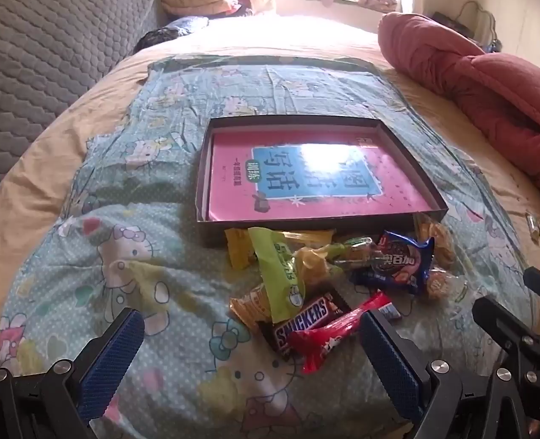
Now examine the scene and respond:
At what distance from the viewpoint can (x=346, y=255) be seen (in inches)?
9.41

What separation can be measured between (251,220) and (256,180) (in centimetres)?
10.1

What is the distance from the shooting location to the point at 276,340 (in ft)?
0.630

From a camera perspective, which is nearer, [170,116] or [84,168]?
[84,168]

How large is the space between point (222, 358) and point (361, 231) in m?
0.193

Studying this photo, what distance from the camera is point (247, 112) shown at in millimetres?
468

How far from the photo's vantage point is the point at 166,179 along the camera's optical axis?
32.9 centimetres

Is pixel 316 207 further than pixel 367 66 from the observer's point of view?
No

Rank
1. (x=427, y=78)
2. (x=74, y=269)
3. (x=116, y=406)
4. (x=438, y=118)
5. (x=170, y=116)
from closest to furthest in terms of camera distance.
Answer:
(x=116, y=406)
(x=74, y=269)
(x=170, y=116)
(x=438, y=118)
(x=427, y=78)

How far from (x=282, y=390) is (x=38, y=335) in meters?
0.241

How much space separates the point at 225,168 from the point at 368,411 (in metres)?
0.331

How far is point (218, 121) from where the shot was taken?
15.67 inches

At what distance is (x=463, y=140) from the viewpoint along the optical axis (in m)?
0.495

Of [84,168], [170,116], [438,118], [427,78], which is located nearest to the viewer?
[84,168]

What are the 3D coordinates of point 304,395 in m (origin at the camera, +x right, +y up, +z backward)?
(0.030, -0.139, -0.173)

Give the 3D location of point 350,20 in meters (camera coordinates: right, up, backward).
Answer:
(0.923, 2.201, -2.169)

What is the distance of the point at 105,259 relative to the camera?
0.237m

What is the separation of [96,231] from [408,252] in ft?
1.115

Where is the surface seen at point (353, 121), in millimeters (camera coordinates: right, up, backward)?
(148, 173, -423)

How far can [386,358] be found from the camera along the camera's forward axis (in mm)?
79

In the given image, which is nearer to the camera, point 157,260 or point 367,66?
point 157,260

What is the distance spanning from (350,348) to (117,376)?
183 millimetres

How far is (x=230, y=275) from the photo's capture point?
0.242 m
